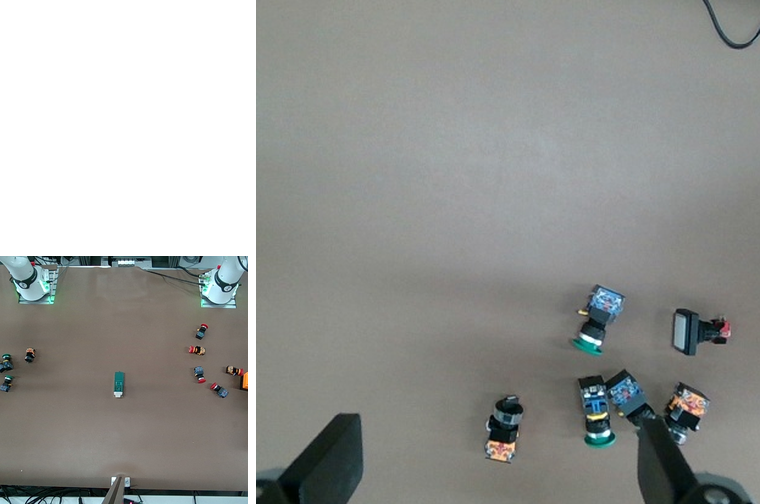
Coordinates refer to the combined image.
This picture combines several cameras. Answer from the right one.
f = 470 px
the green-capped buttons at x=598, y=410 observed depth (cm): 54.5
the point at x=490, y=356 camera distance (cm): 58.0
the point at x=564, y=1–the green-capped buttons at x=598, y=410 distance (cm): 47.6
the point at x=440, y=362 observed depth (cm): 58.4
